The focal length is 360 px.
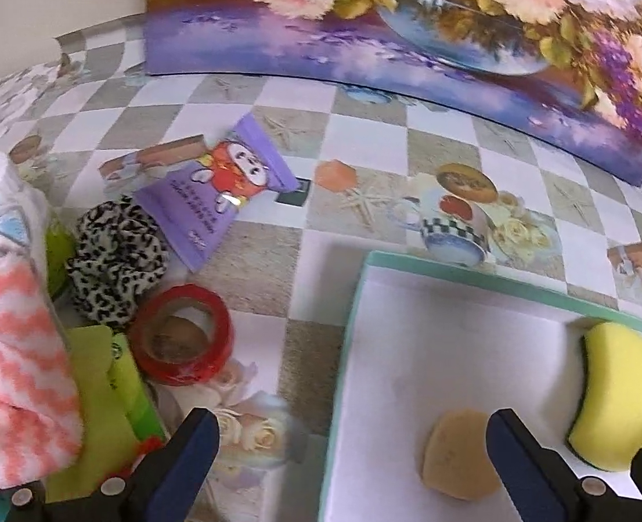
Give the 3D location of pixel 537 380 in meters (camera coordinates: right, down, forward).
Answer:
(0.135, 0.071, 0.183)

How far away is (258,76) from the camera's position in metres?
0.314

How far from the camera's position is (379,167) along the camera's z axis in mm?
259

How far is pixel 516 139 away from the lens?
303mm

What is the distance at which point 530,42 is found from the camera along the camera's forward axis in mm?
247

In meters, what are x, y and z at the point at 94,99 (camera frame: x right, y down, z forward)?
(-0.244, -0.183, 0.300)

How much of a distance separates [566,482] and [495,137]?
12.41 inches

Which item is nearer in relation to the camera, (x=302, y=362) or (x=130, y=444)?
(x=130, y=444)

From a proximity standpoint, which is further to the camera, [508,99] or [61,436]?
[508,99]

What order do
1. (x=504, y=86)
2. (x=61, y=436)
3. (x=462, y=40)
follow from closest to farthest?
(x=61, y=436) → (x=462, y=40) → (x=504, y=86)

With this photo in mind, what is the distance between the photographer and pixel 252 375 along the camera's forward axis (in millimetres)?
179

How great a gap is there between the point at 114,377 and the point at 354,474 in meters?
0.131

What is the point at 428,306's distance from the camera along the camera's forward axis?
201 mm

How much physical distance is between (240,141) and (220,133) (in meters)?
0.070

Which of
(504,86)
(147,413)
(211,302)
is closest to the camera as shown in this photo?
(147,413)

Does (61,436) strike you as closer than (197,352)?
Yes

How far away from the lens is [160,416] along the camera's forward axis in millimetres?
163

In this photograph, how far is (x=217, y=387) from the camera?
175mm

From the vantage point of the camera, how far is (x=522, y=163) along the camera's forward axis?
0.285 m

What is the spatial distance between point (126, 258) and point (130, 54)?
316 mm

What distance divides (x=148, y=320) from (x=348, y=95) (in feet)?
0.829

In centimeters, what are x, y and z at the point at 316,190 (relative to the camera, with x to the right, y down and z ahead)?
(-0.4, -4.9, 24.3)

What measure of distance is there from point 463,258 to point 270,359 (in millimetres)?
140
